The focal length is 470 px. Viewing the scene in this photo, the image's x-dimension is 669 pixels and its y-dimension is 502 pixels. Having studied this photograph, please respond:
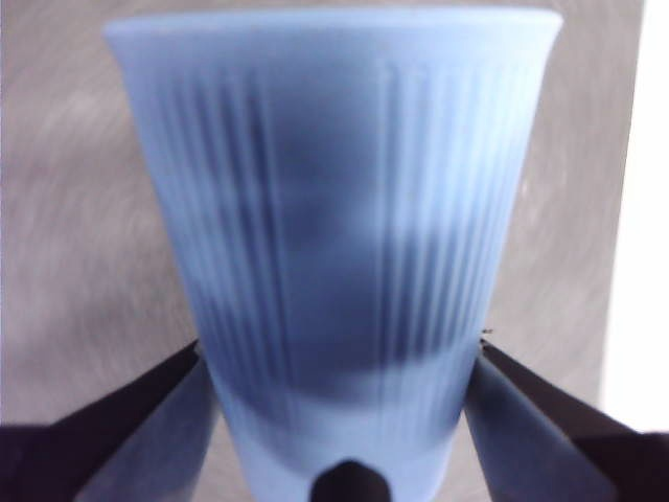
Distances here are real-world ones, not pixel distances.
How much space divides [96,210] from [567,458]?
0.172 meters

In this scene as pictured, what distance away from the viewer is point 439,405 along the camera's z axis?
0.318 ft

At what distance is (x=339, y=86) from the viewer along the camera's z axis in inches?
2.20

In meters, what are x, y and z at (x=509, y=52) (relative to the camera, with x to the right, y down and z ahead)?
(0.022, -0.025, 0.061)

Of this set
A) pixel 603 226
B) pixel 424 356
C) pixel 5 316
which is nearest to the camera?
pixel 424 356

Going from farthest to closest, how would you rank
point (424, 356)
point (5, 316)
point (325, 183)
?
point (5, 316), point (424, 356), point (325, 183)

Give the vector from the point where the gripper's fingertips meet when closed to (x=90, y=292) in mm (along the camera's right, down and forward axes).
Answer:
(-98, -9, 50)

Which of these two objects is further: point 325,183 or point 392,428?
point 392,428

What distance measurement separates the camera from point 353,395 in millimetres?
84

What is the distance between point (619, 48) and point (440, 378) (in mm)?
573

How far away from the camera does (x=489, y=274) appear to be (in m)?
0.110

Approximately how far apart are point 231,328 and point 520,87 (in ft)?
0.194

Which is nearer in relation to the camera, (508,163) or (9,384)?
(508,163)

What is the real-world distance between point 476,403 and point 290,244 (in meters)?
0.071

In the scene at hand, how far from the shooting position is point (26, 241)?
0.165 metres

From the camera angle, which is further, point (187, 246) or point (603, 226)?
point (603, 226)

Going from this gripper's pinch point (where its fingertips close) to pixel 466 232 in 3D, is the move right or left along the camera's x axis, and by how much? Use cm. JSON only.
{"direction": "right", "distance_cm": 1.9}

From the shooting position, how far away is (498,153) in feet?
0.229

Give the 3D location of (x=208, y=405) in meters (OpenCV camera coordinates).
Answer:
(-0.031, 0.036, 0.110)

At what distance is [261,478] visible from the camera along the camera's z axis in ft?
0.338

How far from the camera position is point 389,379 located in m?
0.084

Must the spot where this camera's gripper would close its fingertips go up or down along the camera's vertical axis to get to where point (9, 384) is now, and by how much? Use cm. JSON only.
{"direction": "down", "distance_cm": 2.3}

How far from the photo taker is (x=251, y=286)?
7.3cm

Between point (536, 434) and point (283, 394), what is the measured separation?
4.7 centimetres

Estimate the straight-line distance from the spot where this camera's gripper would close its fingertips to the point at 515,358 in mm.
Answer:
404

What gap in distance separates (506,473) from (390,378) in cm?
3.9

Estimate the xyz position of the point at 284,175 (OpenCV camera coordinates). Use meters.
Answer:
(-0.008, -0.010, 0.062)
